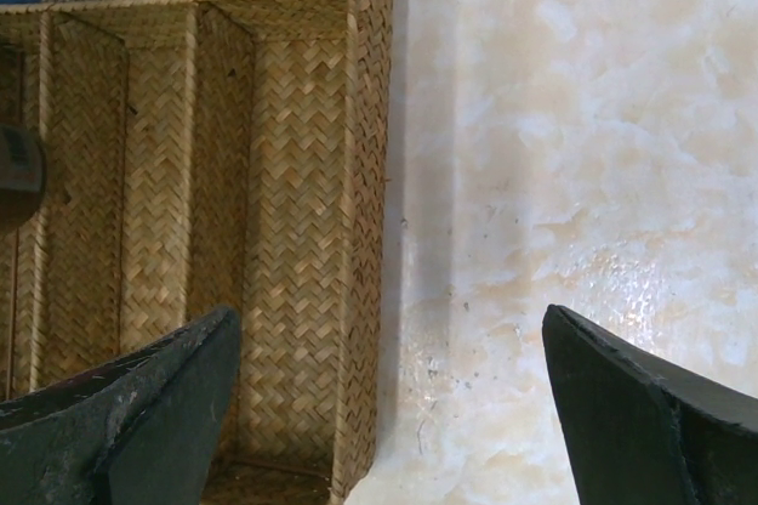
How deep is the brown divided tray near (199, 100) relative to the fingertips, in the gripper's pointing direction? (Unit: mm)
Approximately 142 millimeters.

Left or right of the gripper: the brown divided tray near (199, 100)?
Left, that's it.

